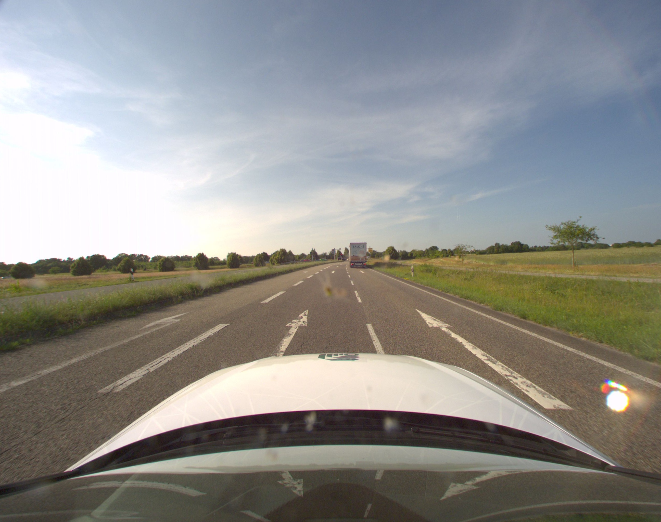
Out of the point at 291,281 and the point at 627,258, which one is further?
the point at 627,258

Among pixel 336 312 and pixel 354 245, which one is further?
pixel 354 245

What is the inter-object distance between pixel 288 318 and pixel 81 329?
4.61 m

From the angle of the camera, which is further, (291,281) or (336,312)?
(291,281)

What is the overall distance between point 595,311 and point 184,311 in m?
11.4

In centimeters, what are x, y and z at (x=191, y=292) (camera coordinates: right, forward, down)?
(-607, 1043, 138)

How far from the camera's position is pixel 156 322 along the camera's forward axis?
6259mm

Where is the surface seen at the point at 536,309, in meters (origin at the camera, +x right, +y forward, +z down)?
(5.29, 6.48, 1.30)

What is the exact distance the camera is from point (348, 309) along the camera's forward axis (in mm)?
7453

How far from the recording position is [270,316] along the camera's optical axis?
6.71m

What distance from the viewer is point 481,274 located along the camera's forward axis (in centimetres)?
1772

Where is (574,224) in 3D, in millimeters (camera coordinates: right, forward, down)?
(22076, 22771, -3189)

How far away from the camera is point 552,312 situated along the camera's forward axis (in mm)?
5716

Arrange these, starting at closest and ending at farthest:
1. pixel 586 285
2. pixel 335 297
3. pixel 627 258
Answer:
pixel 335 297
pixel 586 285
pixel 627 258

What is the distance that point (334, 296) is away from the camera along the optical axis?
1013 centimetres

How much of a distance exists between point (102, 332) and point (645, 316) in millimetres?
12367

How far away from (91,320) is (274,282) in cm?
1069

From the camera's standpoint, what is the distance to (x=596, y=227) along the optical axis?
22.3 metres

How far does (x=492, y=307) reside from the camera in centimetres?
732

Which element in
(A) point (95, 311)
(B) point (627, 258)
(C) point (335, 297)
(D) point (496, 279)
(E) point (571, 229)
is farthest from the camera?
(B) point (627, 258)

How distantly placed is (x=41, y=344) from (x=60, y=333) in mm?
687

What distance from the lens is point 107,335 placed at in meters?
5.13

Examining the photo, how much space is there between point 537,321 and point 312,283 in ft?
38.5
